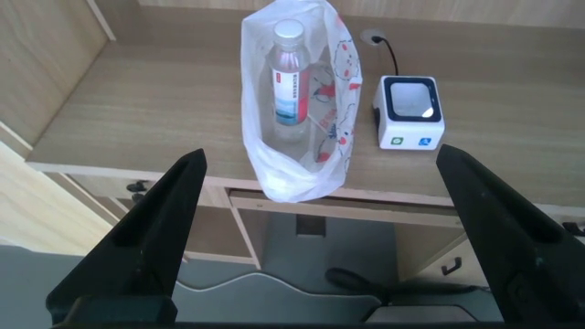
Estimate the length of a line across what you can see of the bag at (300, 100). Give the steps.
Real size ≈ 16.8 cm
Edge pixels: (241, 100), (357, 100)
Apparent size = 357 - 241 = 116 px
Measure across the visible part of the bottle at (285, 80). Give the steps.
Real size ≈ 4.8 cm
Edge pixels: (272, 80), (308, 80)
Apparent size = 308 - 272 = 36 px
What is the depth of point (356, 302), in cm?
101.6
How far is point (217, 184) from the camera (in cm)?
48.6
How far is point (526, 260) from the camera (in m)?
0.08
